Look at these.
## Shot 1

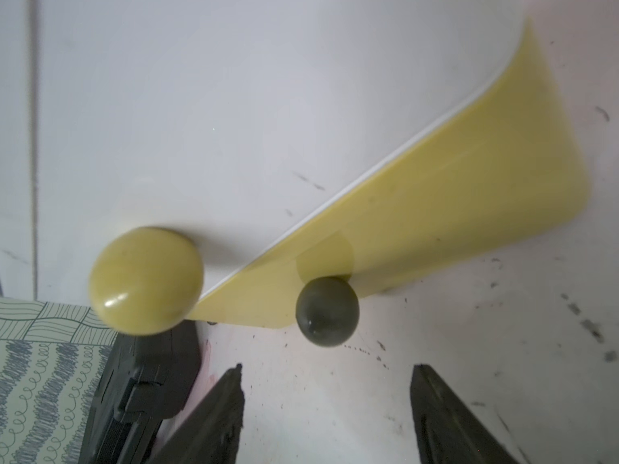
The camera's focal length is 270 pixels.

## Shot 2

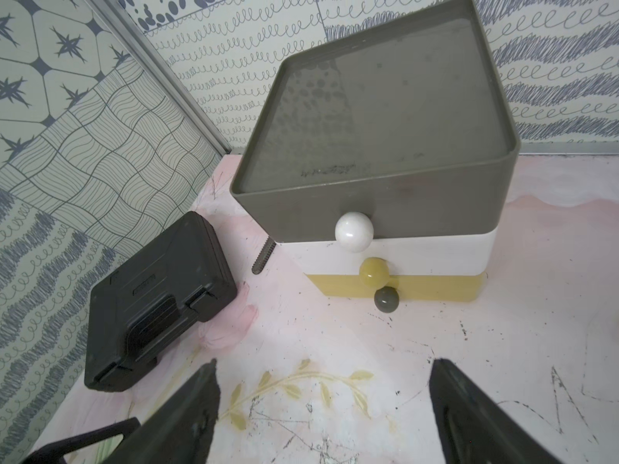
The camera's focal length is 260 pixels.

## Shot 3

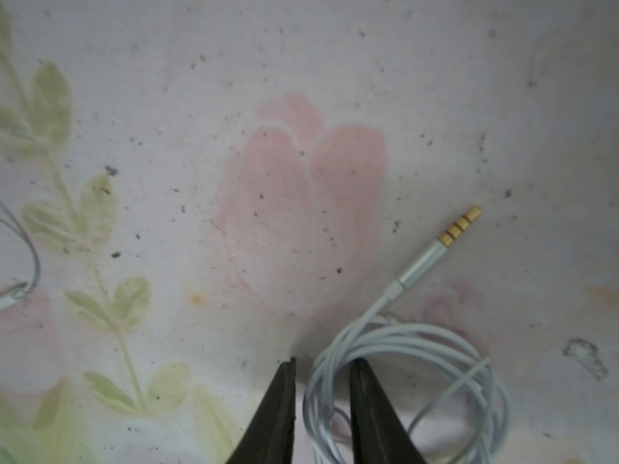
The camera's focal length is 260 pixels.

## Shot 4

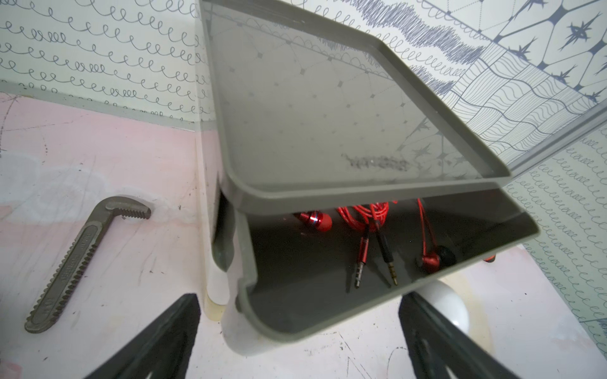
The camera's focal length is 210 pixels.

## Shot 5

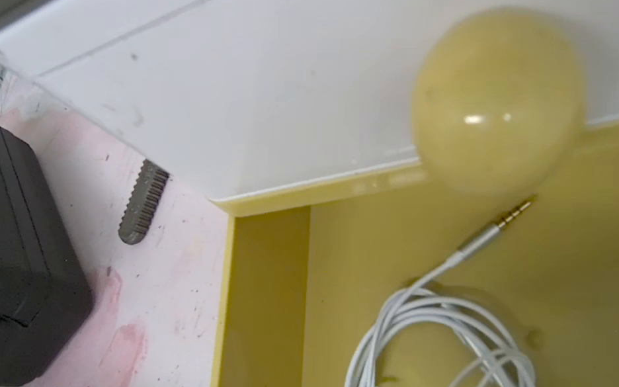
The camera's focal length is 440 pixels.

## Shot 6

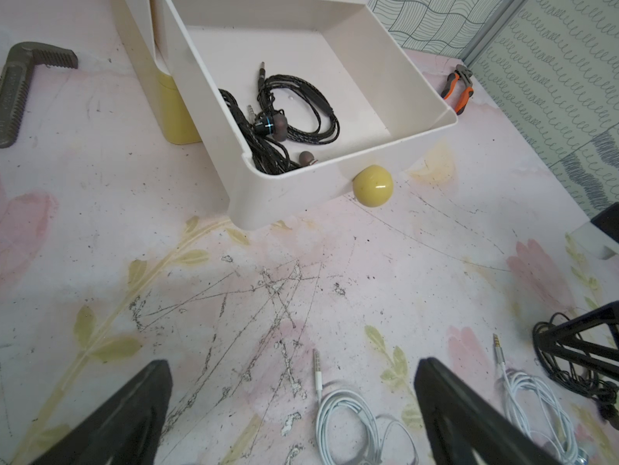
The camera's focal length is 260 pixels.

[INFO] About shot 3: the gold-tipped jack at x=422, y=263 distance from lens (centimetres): 8.1
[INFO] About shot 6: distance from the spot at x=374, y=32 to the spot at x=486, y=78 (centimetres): 63.6
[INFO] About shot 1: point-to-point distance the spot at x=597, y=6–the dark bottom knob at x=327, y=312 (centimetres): 15.7
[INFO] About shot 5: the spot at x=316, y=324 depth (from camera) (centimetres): 18.9
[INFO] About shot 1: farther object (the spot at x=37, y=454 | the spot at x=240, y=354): spot at x=37, y=454
